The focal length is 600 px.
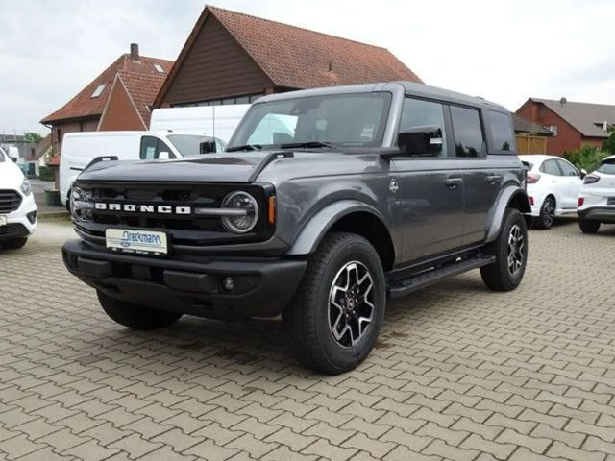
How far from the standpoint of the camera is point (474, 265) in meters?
5.52

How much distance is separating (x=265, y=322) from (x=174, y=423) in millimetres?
1966

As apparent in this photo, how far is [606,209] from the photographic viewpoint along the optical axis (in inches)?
444

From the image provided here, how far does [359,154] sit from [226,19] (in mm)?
21836

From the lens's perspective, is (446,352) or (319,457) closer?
(319,457)

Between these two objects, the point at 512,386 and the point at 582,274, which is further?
the point at 582,274

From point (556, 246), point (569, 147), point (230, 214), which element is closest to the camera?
point (230, 214)

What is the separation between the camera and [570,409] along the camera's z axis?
3311 millimetres

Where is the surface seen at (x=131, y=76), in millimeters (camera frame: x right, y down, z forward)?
(-9217, -8062, 31453)

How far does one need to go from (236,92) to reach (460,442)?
2190 cm

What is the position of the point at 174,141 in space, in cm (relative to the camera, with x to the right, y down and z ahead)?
(-266, -178, 1202)

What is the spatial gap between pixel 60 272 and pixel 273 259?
5.10m

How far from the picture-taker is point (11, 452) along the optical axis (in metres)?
2.83

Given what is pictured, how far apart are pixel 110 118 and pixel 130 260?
99.2ft

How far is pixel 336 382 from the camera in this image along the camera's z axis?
12.1 feet

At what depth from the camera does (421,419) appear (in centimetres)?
318

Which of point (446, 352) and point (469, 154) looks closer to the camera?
point (446, 352)

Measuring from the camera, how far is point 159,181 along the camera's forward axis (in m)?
3.57

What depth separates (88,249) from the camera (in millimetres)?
3990

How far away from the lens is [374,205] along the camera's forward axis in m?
4.06

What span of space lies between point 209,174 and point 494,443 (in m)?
2.06

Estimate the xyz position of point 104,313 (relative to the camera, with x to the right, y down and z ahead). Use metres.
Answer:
(-1.84, 0.75, 5.45)

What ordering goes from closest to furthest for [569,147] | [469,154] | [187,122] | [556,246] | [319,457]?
1. [319,457]
2. [469,154]
3. [556,246]
4. [187,122]
5. [569,147]
